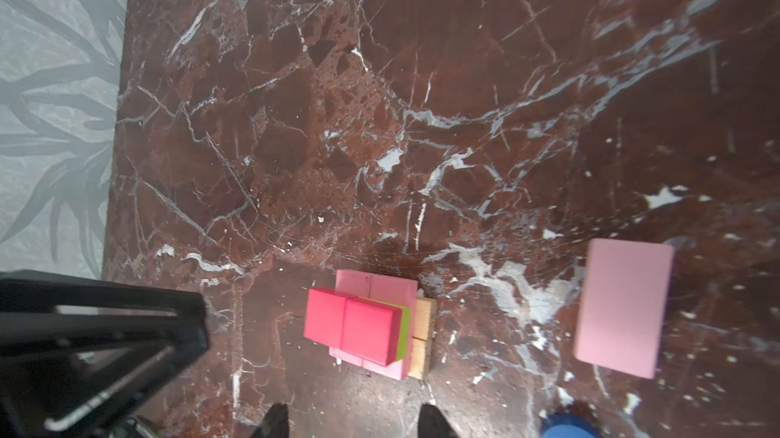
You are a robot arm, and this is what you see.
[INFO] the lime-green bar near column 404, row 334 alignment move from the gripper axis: 3.6 cm right, 4.0 cm down
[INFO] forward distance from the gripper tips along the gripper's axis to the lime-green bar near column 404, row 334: 8.0 cm
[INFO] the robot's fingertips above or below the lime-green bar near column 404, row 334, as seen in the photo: below
